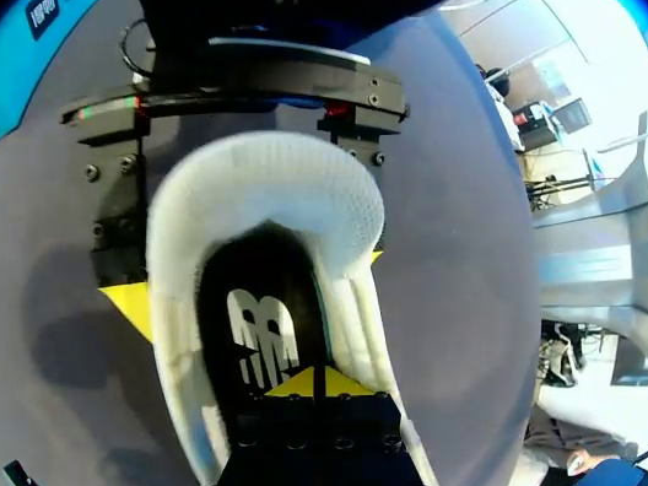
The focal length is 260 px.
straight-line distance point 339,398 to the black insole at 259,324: 4.6 centimeters
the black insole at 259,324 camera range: 10.4 centimeters
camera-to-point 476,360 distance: 21.9 centimeters
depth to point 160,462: 9.7 centimeters
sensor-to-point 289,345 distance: 10.7 centimeters
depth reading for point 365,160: 10.1 centimeters
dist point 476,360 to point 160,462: 29.8 centimeters
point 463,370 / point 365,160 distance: 22.6 centimeters
